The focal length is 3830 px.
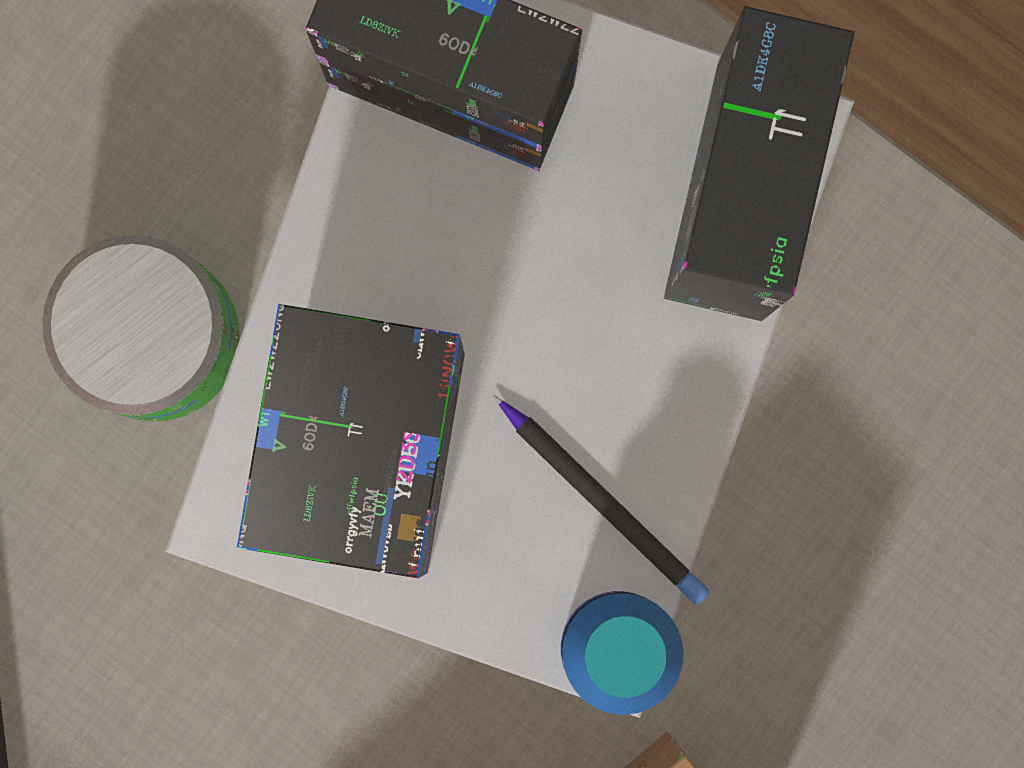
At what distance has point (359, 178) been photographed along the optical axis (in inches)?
59.55

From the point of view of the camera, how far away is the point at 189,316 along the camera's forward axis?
5.142ft

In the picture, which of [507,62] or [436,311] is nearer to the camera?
[507,62]

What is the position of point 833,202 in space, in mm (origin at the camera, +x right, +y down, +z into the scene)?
(141, -80, 1680)

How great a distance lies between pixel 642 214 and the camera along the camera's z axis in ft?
4.962

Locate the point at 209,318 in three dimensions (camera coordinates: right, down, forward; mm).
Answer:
(-124, -27, 1567)

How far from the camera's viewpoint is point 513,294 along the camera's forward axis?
1511 mm

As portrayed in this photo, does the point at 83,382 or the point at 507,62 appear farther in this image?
the point at 83,382

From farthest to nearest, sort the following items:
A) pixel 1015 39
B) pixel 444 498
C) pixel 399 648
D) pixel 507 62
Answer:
1. pixel 1015 39
2. pixel 399 648
3. pixel 444 498
4. pixel 507 62

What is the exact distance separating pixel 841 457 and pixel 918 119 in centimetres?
78.9

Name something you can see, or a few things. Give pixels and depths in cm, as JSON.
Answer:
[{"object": "box", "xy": [352, 441], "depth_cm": 134.5}]

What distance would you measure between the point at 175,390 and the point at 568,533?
0.179 meters

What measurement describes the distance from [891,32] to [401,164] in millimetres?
972

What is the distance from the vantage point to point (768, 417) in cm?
167.6

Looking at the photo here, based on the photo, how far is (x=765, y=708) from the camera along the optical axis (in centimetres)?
167.2

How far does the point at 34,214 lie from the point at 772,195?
45.5 centimetres

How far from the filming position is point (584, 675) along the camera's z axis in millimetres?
1429

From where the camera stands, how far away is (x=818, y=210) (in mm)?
1680
